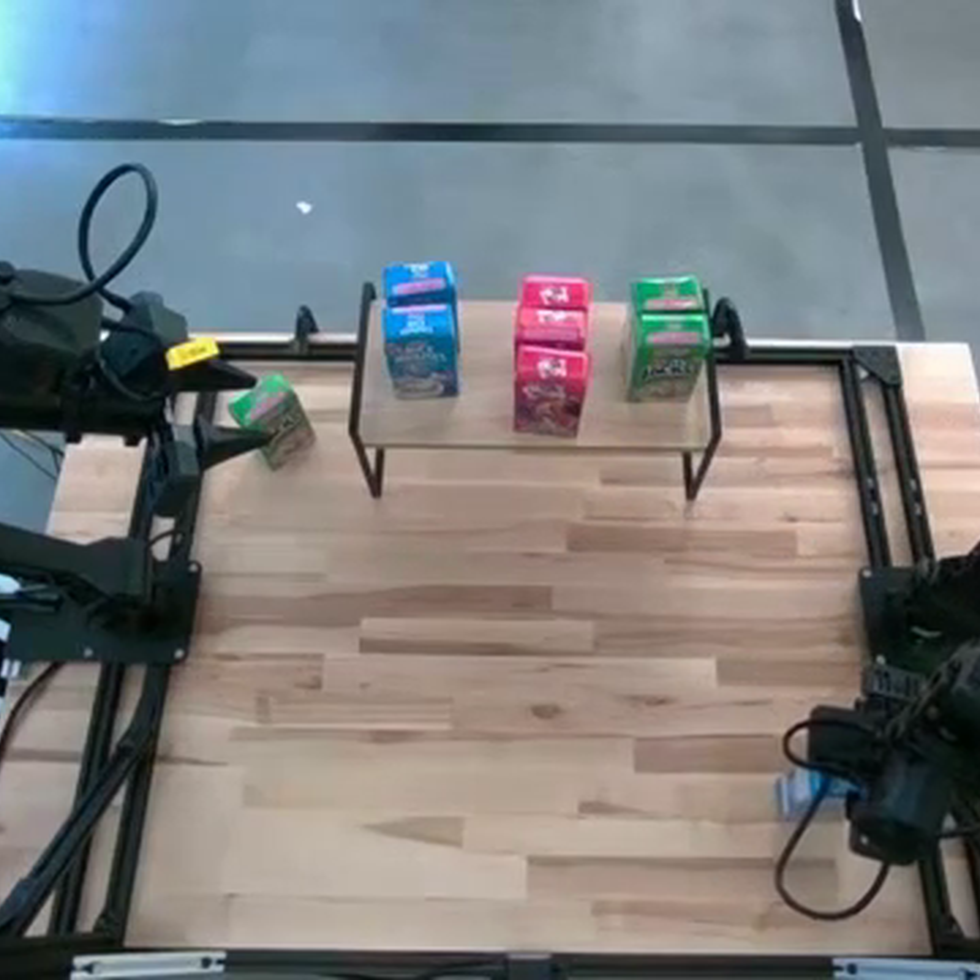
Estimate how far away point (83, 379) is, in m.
0.596
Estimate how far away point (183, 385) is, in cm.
70.3
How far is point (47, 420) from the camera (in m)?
0.593
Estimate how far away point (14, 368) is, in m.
0.530
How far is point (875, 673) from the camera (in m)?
0.836
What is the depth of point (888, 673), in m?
0.836
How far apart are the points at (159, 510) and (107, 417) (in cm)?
7.5
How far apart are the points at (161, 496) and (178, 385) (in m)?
0.132
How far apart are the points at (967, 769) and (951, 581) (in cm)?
26.6
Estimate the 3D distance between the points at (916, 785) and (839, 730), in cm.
11.3
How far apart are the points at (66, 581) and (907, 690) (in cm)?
83.3
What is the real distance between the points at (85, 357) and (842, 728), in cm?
69.6
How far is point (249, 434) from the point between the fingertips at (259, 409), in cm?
4.1
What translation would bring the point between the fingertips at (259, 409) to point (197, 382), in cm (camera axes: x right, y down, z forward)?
-4.8, -2.1, -0.8
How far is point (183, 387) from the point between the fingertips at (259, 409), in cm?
6.3
